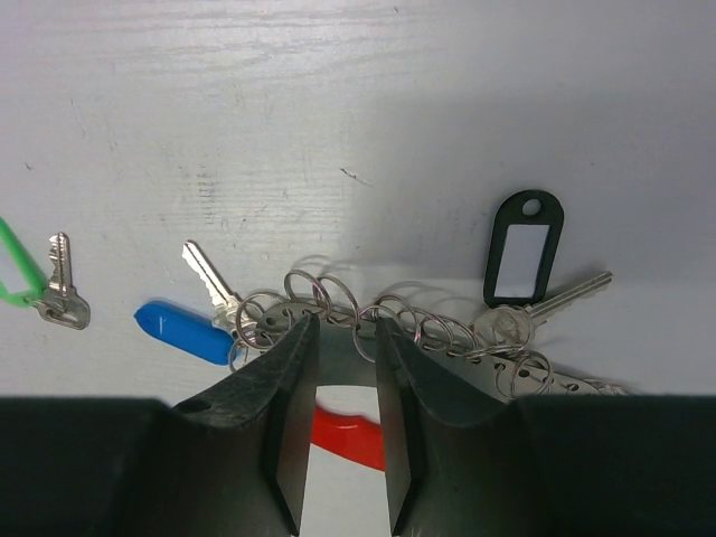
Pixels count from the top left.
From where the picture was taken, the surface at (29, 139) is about 0.165 metres away.
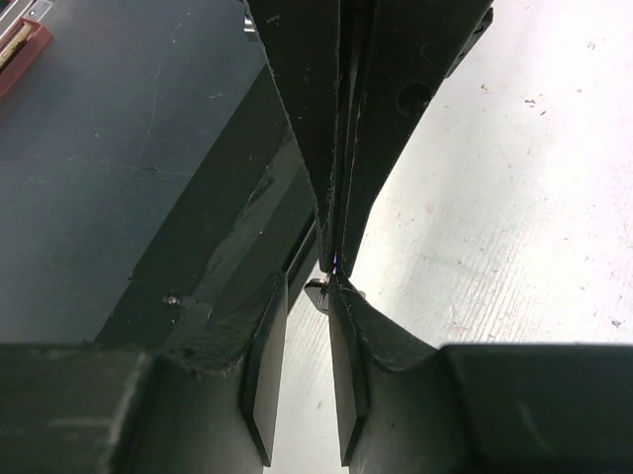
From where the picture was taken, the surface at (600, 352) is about 0.033 metres away.
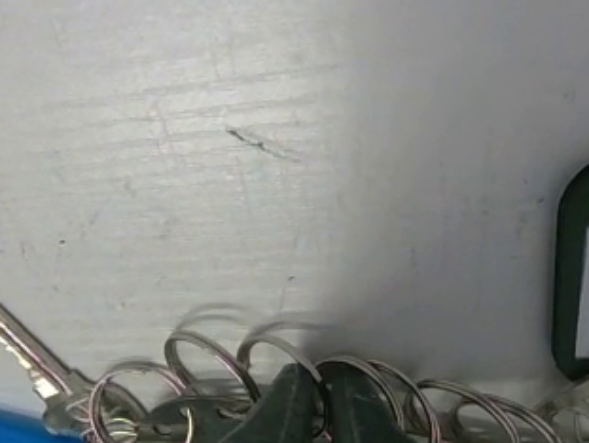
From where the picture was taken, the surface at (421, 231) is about 0.125 metres away.
